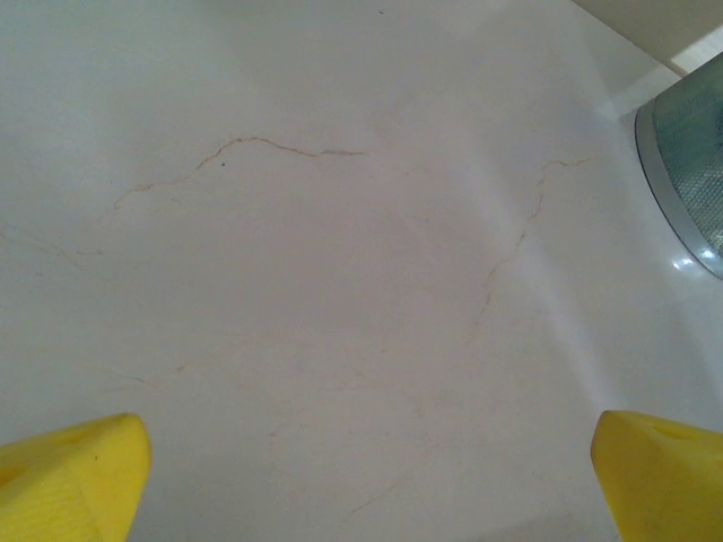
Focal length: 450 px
From the camera's point of view, which is nearer: point column 149, row 94 or point column 436, row 18?
A) point column 436, row 18
B) point column 149, row 94
=> B
Please tell me the depth of point column 162, row 313 as seen from the camera.
A) 0.162 meters
B) 0.236 meters
=> A
Is point column 255, row 421 in front of point column 332, row 320, as seen from the camera?
A) No
B) Yes
=> B
Quick one: depth of point column 226, row 364?
A) 0.344 meters
B) 0.167 meters
C) 0.709 meters
D) 0.081 meters
=> B
Point column 5, row 263 — depth?
A) 0.142 meters
B) 0.216 meters
C) 0.093 meters
D) 0.329 meters
=> A
Could you work out the distance between point column 332, row 320 and point column 226, row 364?
A) 0.099 meters
B) 0.050 meters
C) 0.195 meters
D) 0.384 meters
=> B
Point column 436, row 18 and point column 162, row 313: distance?
A) 0.157 meters
B) 0.284 meters
C) 0.934 meters
D) 0.515 meters
=> B
